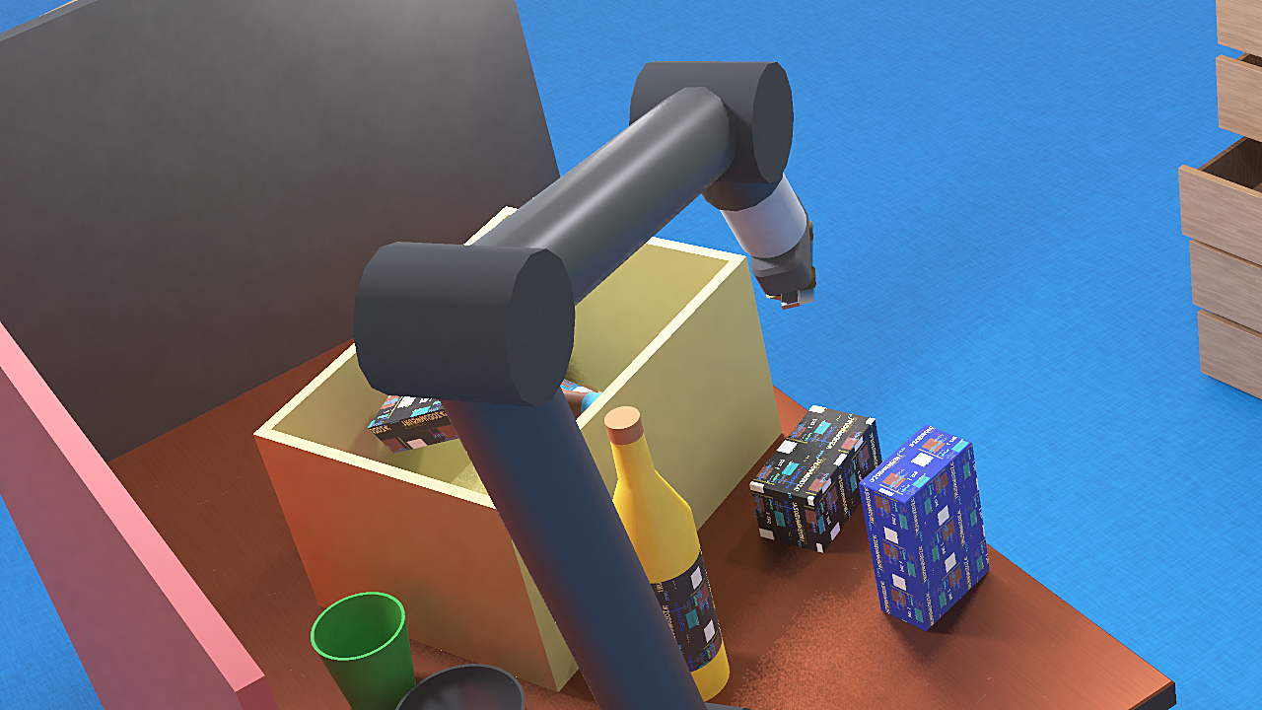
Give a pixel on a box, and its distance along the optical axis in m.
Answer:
[925,526], 1.879 m

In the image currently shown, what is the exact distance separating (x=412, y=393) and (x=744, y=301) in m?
0.854

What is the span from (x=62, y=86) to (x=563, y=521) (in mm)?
1057

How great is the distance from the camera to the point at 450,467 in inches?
88.16

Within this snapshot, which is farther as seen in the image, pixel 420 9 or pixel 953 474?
pixel 420 9

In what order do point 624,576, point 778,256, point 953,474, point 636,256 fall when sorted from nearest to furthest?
point 624,576, point 778,256, point 953,474, point 636,256

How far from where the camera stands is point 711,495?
2117 millimetres

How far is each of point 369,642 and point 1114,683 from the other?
0.680 metres

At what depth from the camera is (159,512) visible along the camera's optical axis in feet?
7.580

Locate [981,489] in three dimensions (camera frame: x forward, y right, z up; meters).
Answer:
(3.237, 0.528, -0.203)

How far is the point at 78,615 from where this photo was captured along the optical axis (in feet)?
7.173

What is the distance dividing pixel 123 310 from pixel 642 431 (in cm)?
79.9

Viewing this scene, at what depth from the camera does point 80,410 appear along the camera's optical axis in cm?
236.0

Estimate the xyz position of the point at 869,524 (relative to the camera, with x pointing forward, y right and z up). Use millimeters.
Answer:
(1903, 211, -150)

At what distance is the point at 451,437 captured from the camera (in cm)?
198.8

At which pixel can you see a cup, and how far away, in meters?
(360, 637), 2.005 meters

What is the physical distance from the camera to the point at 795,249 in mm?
1754

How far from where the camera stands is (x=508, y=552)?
1873 mm

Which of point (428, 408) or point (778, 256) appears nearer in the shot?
point (778, 256)
